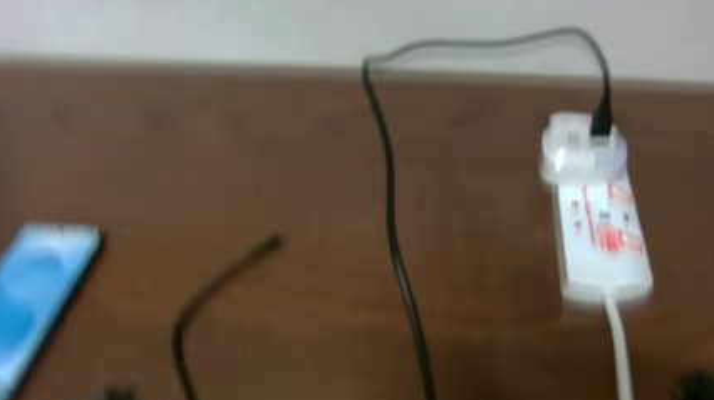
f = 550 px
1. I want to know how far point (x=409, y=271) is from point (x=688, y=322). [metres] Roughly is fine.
0.21 metres
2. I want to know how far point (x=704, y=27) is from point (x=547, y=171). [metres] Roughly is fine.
0.28 metres
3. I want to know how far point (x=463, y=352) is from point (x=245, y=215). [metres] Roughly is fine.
0.23 metres
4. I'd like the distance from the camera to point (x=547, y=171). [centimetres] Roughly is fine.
45 centimetres
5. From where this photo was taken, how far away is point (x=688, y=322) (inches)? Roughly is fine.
15 inches
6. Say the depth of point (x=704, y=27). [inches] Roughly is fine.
22 inches
